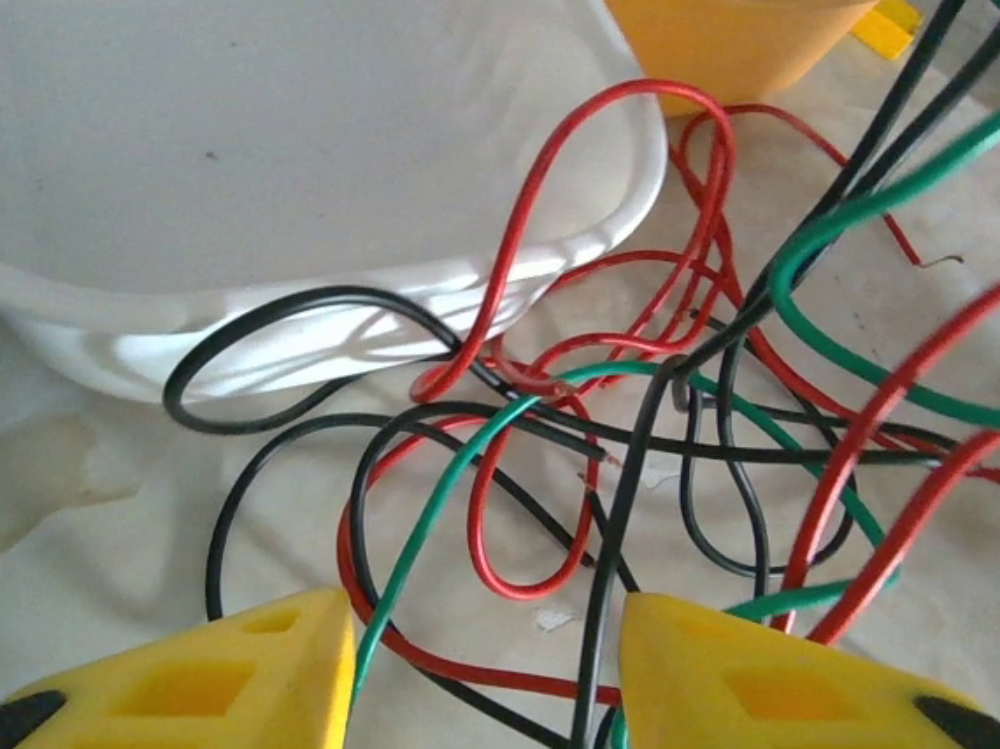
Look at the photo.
> Suppose the planner flips the frame vertically. Which side, left or right, holds the orange tray at pixel (739, 37)?
right
> If you were moving the orange tray at pixel (739, 37) instead, would you move it left or right, as the camera sees it, to put it dead centre?
left
